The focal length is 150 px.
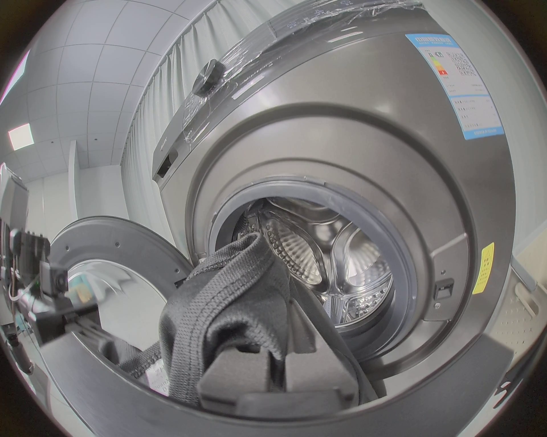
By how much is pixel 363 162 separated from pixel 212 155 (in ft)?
0.623

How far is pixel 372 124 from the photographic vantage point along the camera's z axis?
0.095 meters

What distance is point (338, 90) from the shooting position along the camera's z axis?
9.7cm

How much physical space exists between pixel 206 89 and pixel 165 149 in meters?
0.171

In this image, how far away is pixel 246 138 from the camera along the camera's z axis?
0.163 m

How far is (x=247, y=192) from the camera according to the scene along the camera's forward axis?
179mm

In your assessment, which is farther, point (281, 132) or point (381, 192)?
point (281, 132)

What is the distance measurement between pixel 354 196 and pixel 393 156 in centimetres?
4.8

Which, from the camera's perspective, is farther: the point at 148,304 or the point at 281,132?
the point at 148,304

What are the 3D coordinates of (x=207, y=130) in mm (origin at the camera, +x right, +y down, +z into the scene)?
(-94, -124, 180)

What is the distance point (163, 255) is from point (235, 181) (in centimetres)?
21.2

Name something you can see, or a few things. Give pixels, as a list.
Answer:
- waistband (228, 295)

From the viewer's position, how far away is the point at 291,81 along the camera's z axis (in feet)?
0.368

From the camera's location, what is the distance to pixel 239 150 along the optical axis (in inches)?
6.86

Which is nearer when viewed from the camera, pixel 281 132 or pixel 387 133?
pixel 387 133

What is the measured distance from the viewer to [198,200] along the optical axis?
0.809ft

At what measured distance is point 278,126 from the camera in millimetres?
139

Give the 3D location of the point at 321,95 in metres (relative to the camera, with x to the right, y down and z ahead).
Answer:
(0.043, -0.110, 0.106)
